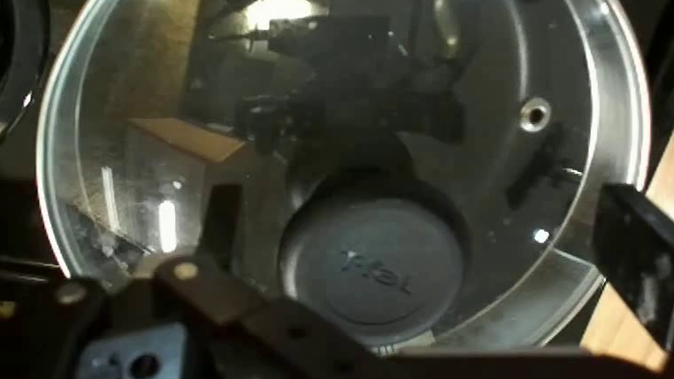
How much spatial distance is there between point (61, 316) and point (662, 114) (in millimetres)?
320

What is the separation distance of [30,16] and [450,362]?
0.881ft

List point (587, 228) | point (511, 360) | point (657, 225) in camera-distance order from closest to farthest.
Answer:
1. point (511, 360)
2. point (657, 225)
3. point (587, 228)

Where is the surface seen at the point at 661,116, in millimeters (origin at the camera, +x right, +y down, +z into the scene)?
(164, -38, 337)

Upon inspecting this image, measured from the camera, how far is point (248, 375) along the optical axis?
0.302 feet

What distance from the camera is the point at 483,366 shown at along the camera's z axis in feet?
0.320

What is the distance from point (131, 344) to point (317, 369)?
41 millimetres

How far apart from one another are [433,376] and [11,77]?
0.277 meters

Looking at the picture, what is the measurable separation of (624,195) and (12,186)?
29.3 cm

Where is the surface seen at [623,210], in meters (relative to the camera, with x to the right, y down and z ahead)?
(0.065, 0.004, 0.152)

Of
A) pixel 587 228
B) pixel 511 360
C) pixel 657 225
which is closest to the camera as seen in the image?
pixel 511 360

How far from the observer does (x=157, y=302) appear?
11.2cm

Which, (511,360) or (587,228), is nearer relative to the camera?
(511,360)

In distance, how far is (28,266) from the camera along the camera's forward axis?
1.147ft

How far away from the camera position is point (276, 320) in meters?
0.095

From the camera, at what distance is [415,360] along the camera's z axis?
0.099m

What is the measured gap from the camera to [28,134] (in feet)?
1.044

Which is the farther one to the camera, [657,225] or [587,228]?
[587,228]

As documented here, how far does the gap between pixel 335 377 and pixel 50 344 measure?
0.140 feet

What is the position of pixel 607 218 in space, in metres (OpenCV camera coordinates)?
(0.065, 0.007, 0.160)

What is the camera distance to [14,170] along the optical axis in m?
0.326

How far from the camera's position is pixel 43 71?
30.4 cm
